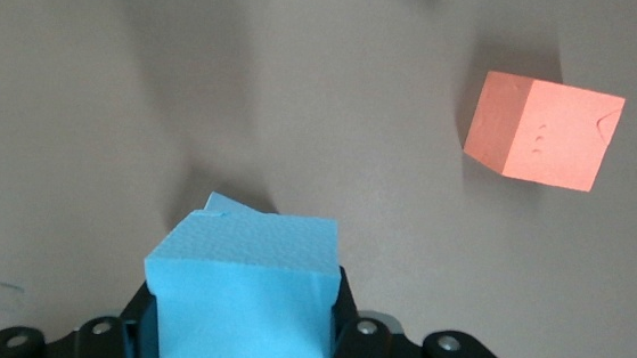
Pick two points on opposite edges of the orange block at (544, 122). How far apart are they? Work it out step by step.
True size ≈ 6.2 cm
Opposite edges: (532, 180), (553, 82)
Size in the image = √((553 - 532)² + (180 - 82)²) = 100 px
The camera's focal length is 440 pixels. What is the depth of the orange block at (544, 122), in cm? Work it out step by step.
Distance = focal length × true size / size in the image = 440 × 6.2 / 100 = 27.3 cm
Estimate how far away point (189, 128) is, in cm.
32.7
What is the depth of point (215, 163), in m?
0.333
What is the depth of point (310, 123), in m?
0.327
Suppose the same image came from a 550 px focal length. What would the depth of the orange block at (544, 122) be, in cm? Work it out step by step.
Distance = focal length × true size / size in the image = 550 × 6.2 / 100 = 34.1 cm
